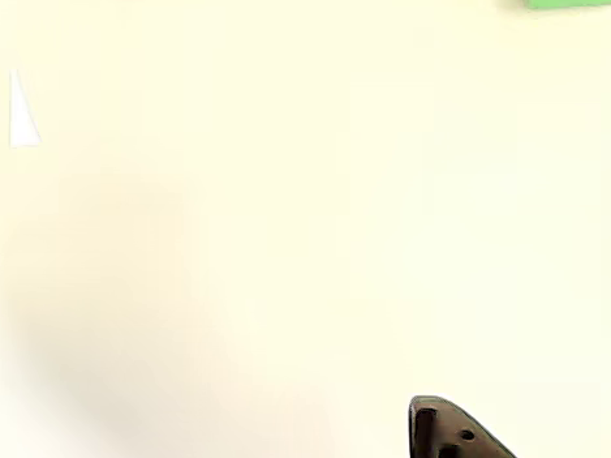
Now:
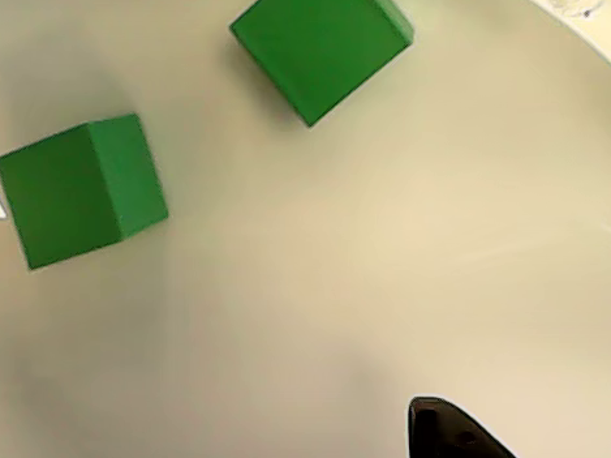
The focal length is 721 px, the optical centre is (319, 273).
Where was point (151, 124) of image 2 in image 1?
out of view
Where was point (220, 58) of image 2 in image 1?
out of view
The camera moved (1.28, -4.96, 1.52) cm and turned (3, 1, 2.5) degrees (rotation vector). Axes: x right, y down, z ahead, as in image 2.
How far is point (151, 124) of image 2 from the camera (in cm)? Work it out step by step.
Same point in image 1: out of view, so can't triangulate
Depth ≈ 13.9 cm
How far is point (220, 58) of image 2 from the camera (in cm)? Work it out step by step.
Same point in image 1: out of view, so can't triangulate
Depth ≈ 13.4 cm
